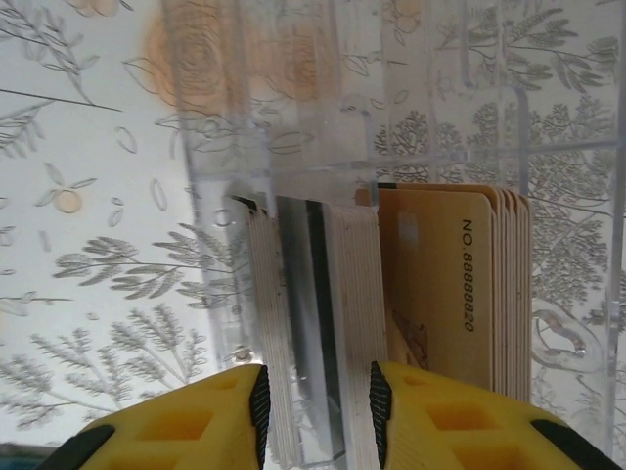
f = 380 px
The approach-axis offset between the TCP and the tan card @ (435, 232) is 1.2 centimeters.
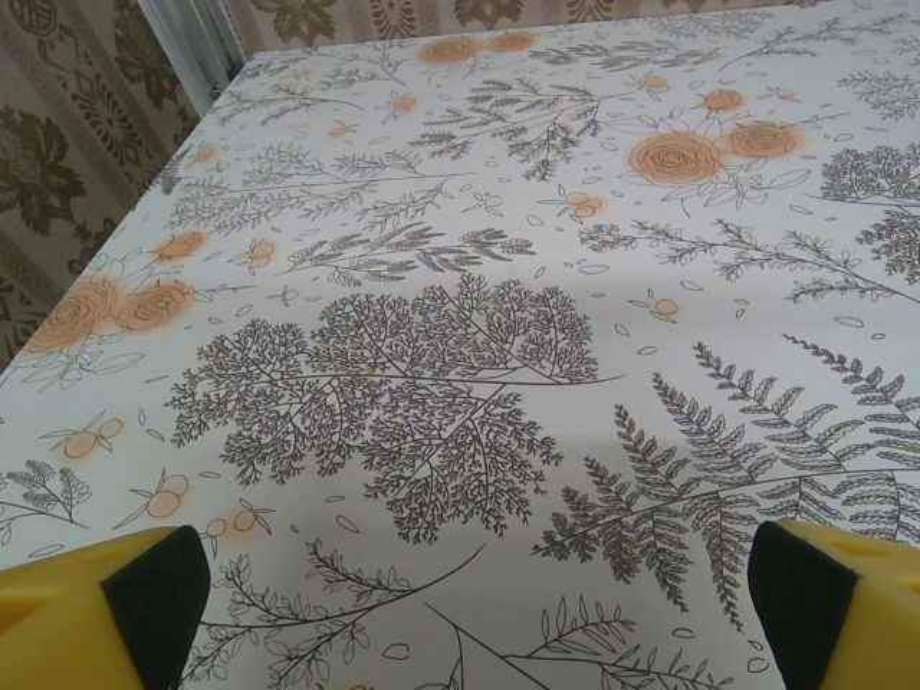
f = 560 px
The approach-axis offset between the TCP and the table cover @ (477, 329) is 12.1 centimeters.
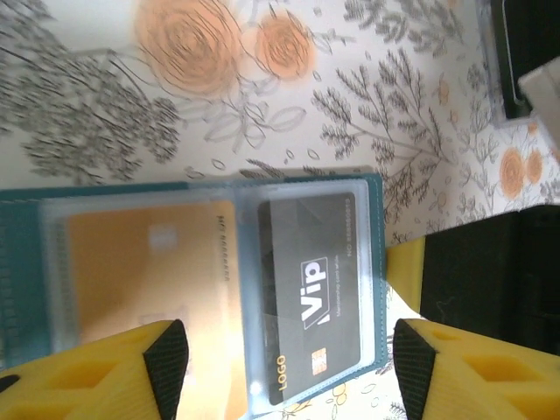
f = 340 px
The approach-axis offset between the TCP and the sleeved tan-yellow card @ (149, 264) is 2.4 centimeters.
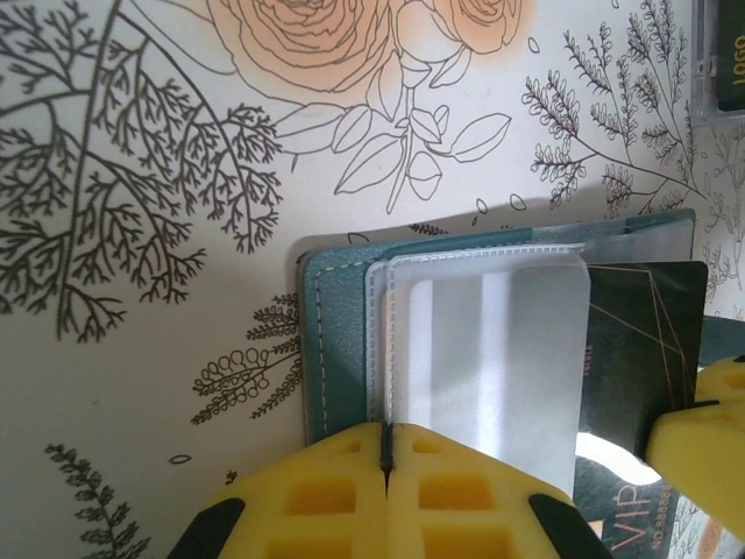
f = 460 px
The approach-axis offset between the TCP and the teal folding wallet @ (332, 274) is 0.7 centimeters.
